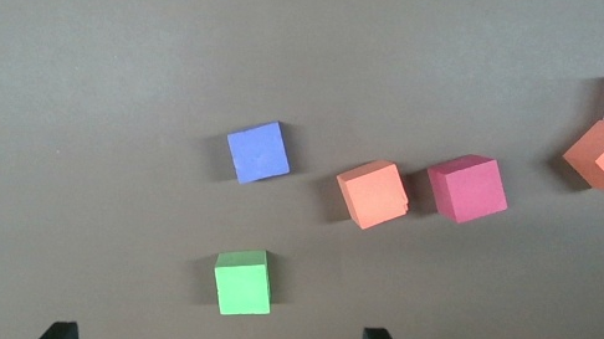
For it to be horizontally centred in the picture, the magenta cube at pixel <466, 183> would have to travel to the left.
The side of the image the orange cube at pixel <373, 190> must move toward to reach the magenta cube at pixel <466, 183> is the right.
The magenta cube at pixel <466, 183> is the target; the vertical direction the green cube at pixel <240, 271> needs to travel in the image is up.
